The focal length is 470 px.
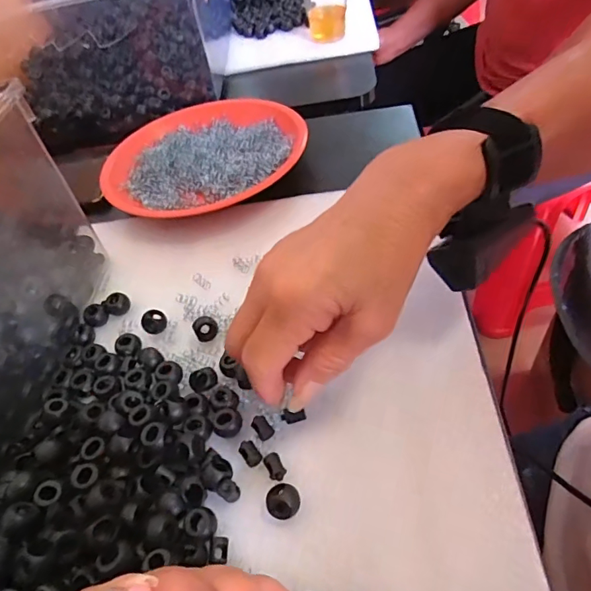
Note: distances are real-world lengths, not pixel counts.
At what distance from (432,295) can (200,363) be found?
16.3 centimetres

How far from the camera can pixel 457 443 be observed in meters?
0.265

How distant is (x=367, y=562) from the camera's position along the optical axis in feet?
0.760

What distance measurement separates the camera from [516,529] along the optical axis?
0.749 feet

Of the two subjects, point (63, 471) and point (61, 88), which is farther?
point (61, 88)

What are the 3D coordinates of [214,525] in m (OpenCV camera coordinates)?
(-0.043, 0.123, 0.248)

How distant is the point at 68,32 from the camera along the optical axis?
2.065ft

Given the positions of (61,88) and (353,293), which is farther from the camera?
(61,88)

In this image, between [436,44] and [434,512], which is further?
[436,44]

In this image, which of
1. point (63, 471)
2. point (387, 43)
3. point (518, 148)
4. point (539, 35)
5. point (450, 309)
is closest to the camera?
point (518, 148)

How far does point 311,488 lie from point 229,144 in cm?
34.2

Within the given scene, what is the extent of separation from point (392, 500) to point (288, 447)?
65 millimetres

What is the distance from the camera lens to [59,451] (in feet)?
0.870

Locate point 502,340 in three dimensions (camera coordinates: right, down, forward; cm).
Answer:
(52.9, 11.6, 118.3)

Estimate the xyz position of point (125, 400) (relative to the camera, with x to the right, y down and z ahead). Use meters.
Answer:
(-0.104, 0.064, 0.285)

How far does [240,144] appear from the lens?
46.8 centimetres

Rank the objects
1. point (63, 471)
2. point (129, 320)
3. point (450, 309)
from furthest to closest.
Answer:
point (129, 320) > point (450, 309) > point (63, 471)

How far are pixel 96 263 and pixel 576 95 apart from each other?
0.354 meters

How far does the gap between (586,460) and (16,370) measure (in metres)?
0.430

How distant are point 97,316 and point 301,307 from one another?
0.674 ft

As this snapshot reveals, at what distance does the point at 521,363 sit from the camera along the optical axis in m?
1.137

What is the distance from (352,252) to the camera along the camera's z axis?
21.6cm

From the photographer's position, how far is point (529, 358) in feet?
3.672
